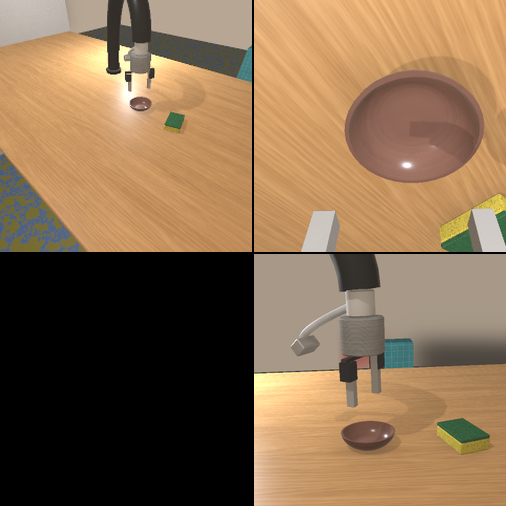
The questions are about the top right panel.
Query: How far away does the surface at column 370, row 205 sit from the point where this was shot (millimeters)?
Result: approx. 276 mm
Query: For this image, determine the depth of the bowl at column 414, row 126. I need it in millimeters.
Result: approx. 204 mm
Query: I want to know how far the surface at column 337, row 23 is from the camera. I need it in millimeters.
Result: approx. 167 mm
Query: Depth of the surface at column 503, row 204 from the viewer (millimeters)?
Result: approx. 240 mm
